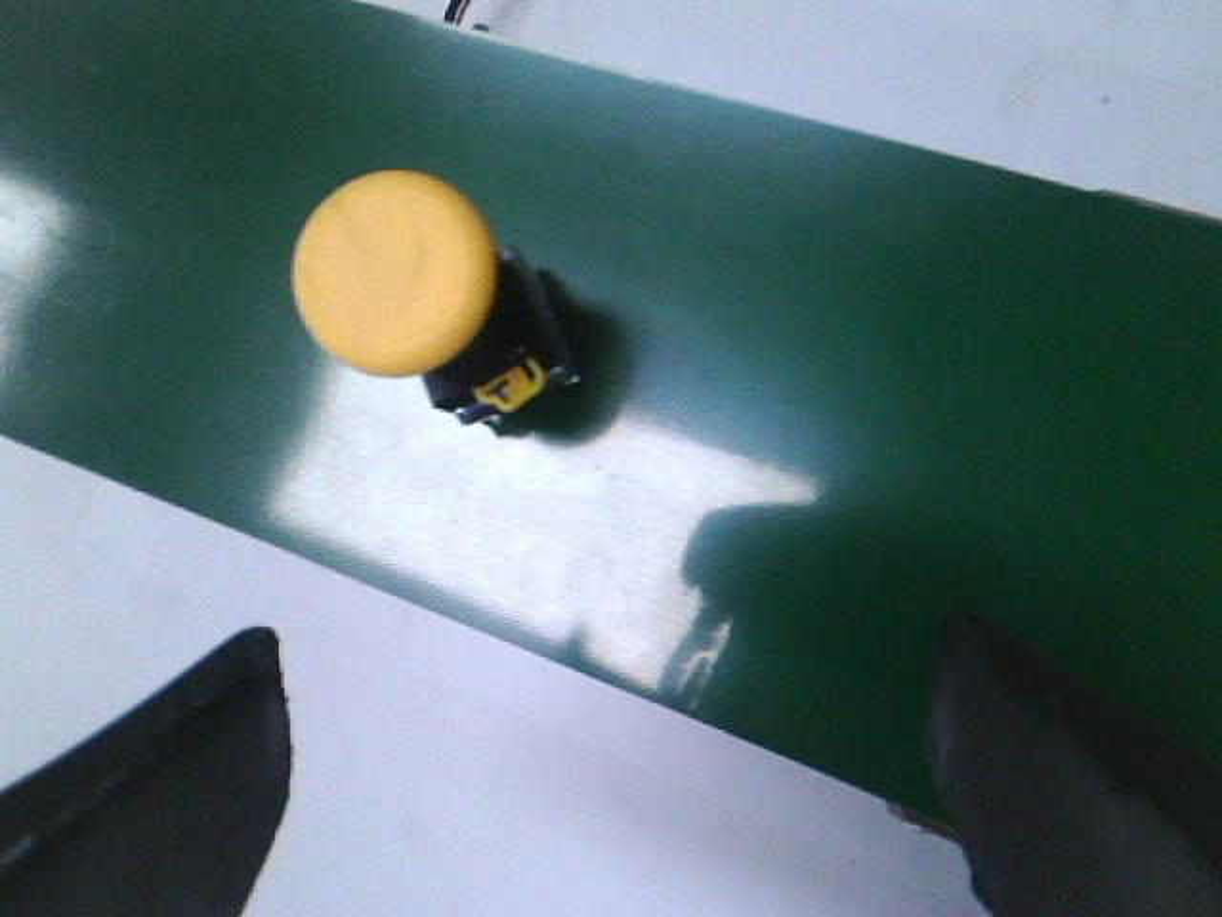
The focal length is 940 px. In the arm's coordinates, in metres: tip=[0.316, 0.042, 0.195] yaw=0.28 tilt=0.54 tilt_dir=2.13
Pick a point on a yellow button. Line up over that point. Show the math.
Yellow button: pixel (396, 253)
Where the gripper would land: (702, 642)
Offset right in the picture ≈ -0.042 m
Offset up in the picture ≈ 0.069 m
Picture right, in the arm's axes = (cos(yaw), sin(yaw)) = (cos(0.28), sin(0.28)) = (0.961, 0.276)
Picture up, in the arm's axes = (-sin(yaw), cos(yaw)) = (-0.276, 0.961)
Move = offset right × picture right + offset up × picture up = -0.042 × (0.961, 0.276) + 0.069 × (-0.276, 0.961) = (-0.059, 0.055) m
Goal = tip + move = (0.316, 0.042) + (-0.059, 0.055) = (0.257, 0.097) m
Distance to move = √((-0.059)² + 0.055²) = 0.081 m
Lined up before the move (within 0.02 m)? 0.081 ≥ 0.02, so no
